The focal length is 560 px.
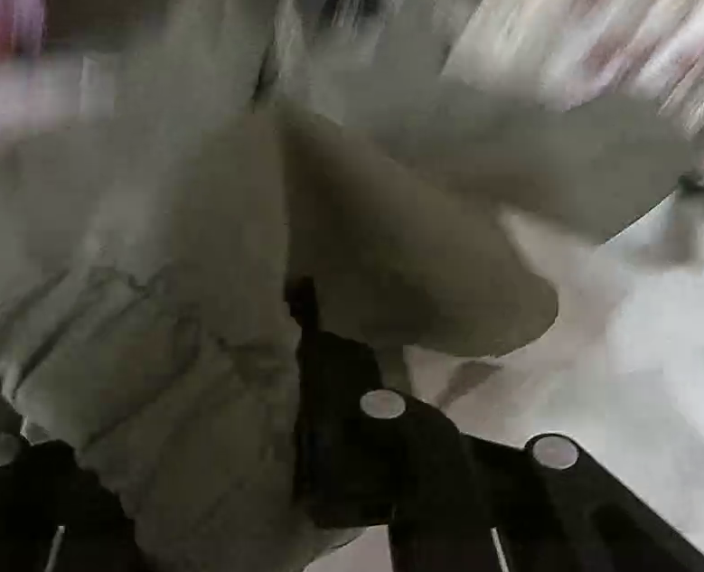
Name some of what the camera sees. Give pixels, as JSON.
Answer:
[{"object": "grey jacket", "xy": [183, 212]}]

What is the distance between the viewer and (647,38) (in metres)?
0.475

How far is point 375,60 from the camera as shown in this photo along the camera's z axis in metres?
0.337

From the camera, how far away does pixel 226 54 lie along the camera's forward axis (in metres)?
0.278

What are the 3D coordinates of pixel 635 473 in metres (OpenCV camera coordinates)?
(0.166, 0.118, 0.285)

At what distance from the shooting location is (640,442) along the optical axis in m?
0.300

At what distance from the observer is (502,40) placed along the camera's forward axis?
0.499 meters

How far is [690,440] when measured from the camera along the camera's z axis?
31.3 cm

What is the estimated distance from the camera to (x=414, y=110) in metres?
0.305

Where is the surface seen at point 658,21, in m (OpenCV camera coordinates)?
(0.322, -0.242, 0.458)

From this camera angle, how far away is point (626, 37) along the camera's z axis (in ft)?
1.456
